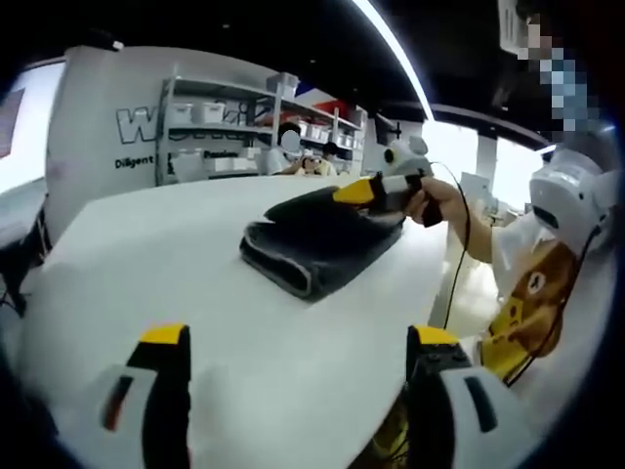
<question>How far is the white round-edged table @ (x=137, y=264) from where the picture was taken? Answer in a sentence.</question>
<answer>In this image, the depth of the white round-edged table @ (x=137, y=264) is roughly 0.228 m.</answer>
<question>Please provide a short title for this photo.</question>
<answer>Gripper Handling Folded Dark Cloth</answer>
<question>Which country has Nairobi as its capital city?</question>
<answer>Nairobi is the capital city of Kenya.</answer>
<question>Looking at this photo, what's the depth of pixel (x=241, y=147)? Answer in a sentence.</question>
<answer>Measured from the camera, pixel (x=241, y=147) is 2.928 m away.</answer>
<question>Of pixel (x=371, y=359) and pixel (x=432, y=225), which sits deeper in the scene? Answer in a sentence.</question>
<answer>Given pixel (x=371, y=359) and pixel (x=432, y=225), the farther one from the lens is pixel (x=432, y=225).</answer>
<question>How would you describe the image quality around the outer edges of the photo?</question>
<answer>The outer edges are darkened and visibly distorted, as is typical of a wide-angle lens.</answer>
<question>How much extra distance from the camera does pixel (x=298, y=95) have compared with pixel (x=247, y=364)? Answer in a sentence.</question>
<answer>Behind pixel (x=247, y=364), at a greater camera distance, sits pixel (x=298, y=95), by 3.393 m.</answer>
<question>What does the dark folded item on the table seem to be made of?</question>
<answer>The dark folded item seems to be made of fabric.</answer>
